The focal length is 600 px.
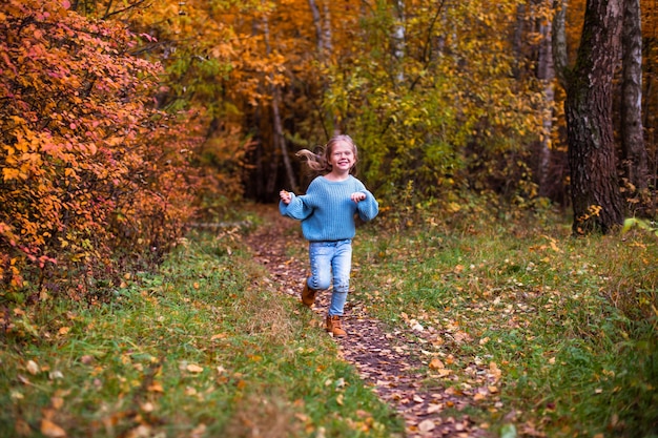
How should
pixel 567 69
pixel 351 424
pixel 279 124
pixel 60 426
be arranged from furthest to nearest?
pixel 279 124 → pixel 567 69 → pixel 351 424 → pixel 60 426

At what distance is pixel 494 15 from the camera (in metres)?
11.2

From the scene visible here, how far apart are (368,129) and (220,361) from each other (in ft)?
25.7

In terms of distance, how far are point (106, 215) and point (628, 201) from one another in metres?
7.60

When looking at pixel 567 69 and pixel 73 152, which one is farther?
pixel 567 69

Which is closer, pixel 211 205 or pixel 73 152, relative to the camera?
pixel 73 152

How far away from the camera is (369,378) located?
15.4ft

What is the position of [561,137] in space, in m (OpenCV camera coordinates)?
(5.94, -2.09, 15.24)

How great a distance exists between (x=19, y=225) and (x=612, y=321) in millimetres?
5326

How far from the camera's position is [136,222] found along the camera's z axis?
751 cm

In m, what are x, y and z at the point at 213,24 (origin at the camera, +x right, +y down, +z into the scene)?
(-1.99, -3.36, 10.33)

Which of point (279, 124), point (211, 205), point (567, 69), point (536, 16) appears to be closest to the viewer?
point (567, 69)

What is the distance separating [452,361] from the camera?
504cm

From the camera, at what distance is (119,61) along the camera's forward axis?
557 centimetres

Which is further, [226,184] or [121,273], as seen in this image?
[226,184]

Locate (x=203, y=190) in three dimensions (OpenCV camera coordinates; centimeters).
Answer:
(-291, -66, 1385)

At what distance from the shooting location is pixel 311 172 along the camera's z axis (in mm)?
6551

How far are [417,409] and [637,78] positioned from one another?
8.80 m

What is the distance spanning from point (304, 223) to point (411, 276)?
230 centimetres

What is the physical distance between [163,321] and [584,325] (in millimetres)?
3649

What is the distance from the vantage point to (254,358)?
4.38m

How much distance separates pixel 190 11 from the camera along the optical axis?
1020cm

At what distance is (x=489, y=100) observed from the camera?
1152 centimetres
